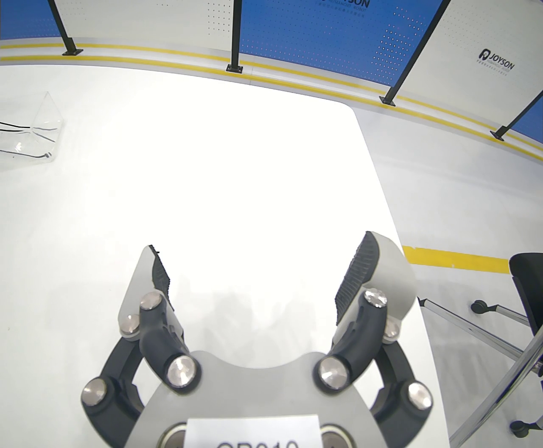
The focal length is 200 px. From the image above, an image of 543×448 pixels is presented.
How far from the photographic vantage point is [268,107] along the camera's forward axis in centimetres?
37.3

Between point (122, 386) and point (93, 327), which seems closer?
point (122, 386)

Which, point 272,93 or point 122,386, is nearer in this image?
point 122,386

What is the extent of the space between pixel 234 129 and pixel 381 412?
34.4cm

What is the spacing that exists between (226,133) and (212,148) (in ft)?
0.137

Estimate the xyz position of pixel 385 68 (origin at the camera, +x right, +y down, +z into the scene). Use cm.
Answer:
(103.4, -128.7, 164.6)

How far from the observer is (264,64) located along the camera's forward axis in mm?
1537

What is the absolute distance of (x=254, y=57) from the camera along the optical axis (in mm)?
1476

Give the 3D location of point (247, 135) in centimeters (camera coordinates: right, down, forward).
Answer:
(-2.9, -13.1, 32.0)

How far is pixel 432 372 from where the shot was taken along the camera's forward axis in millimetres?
172

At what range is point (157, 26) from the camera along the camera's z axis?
1.180 meters

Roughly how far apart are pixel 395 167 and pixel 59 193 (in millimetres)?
1681

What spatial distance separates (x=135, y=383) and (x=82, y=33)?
6.613 ft

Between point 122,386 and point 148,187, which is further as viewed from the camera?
point 148,187

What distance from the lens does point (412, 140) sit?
5.360 ft

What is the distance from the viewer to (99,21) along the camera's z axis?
3.651 feet

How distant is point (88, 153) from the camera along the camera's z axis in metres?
0.263
